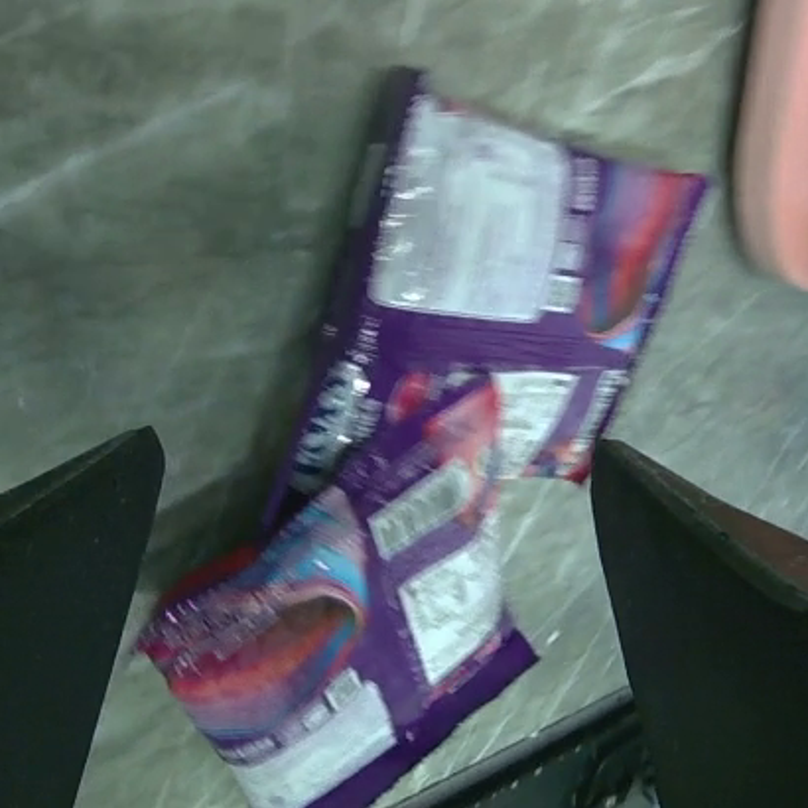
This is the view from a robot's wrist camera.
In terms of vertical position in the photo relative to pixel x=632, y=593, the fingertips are further up.
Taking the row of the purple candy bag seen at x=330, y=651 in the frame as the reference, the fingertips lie above it.
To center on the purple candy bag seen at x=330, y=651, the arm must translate left.
